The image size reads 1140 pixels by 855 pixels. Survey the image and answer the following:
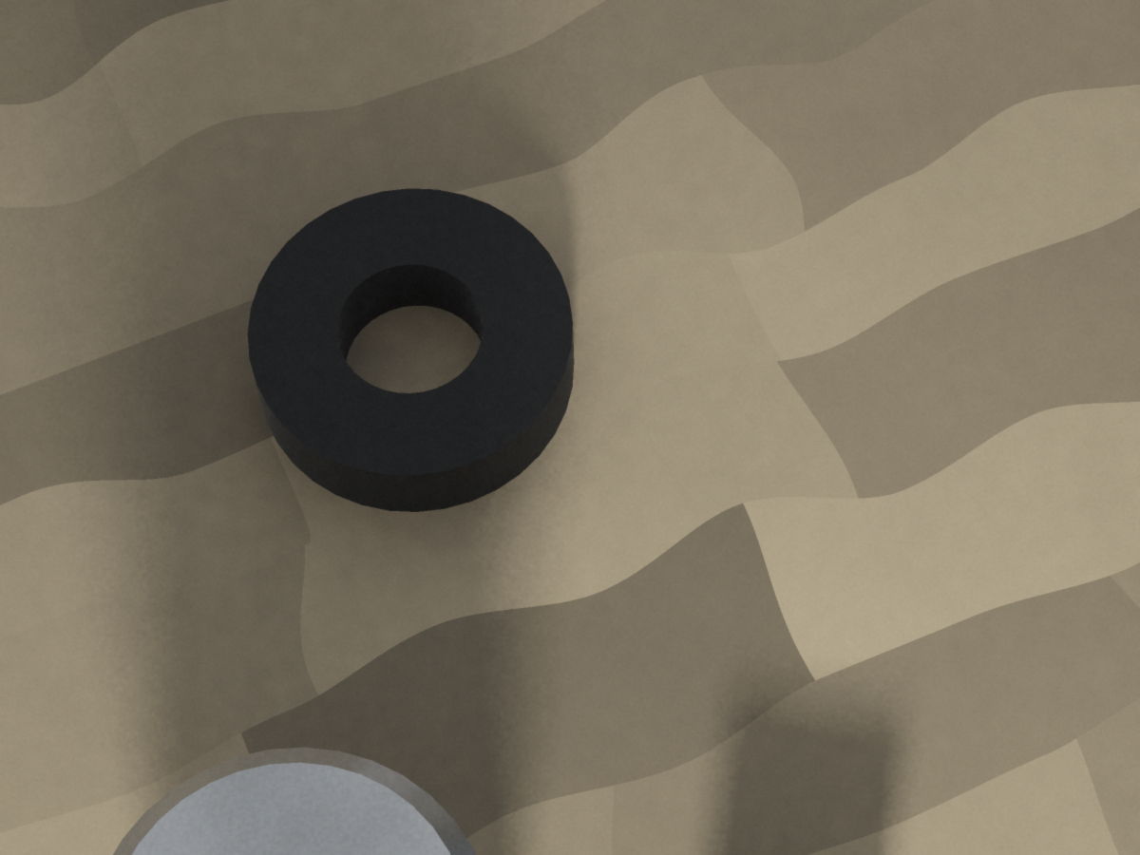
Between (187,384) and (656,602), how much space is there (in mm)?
118

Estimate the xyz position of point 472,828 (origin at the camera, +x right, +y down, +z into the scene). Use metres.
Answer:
(-0.020, 0.083, 0.561)

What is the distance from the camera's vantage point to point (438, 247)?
60.1cm

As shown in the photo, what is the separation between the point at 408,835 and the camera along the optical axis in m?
0.434

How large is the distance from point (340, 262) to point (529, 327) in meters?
0.045

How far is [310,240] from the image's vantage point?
60.2 cm

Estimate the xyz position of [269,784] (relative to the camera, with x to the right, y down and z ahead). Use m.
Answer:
(-0.049, 0.058, 0.438)

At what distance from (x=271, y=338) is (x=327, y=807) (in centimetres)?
17.7

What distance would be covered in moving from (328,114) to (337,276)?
58 mm

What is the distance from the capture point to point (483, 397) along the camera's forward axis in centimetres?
58.4

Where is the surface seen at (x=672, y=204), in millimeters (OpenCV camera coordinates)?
(24, -52, 626)

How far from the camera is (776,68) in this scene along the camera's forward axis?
642 mm

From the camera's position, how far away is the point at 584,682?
22.64 inches

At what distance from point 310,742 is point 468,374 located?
8.6cm

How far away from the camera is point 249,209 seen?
628mm

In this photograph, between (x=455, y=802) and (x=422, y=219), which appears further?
(x=422, y=219)

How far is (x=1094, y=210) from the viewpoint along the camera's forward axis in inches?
24.56

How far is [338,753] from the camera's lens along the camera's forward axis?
17.48 inches

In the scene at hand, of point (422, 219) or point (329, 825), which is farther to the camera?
point (422, 219)

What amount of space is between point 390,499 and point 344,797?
0.515ft

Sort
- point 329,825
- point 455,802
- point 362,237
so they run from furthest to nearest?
point 362,237
point 455,802
point 329,825

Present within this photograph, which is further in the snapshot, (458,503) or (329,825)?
(458,503)

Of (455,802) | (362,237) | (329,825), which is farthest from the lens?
(362,237)
